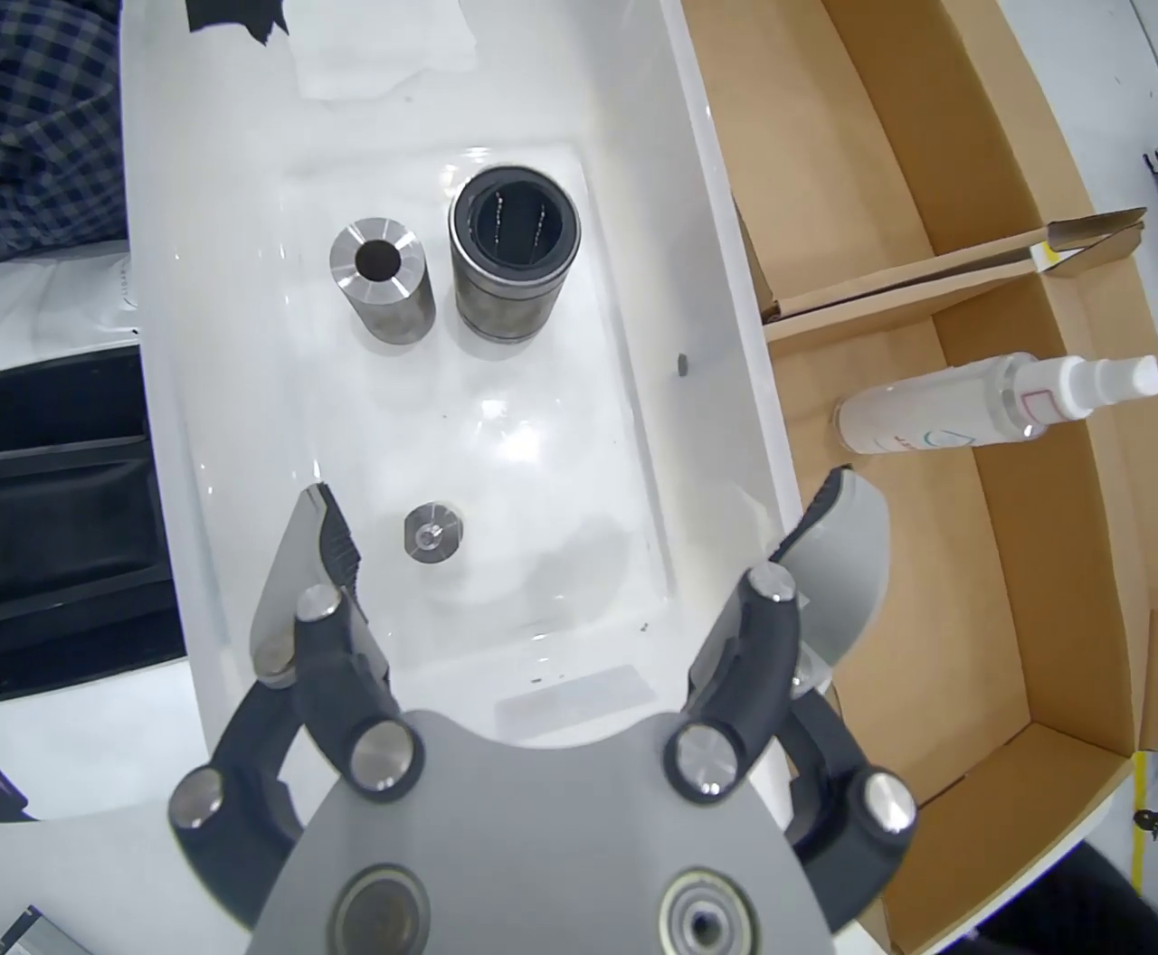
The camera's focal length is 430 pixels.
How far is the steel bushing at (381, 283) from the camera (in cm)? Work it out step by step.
True size: about 3.6 cm
Endpoints: (350, 303), (425, 256)
Size in the image = sqrt((425 - 350)^2 + (303 - 256)^2) = 89 px
Depth = focal length * true size / size in the image = 430 * 3.6 / 89 = 17.4 cm
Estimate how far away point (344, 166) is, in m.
0.226
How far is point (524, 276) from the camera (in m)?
0.166
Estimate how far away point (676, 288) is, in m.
0.189
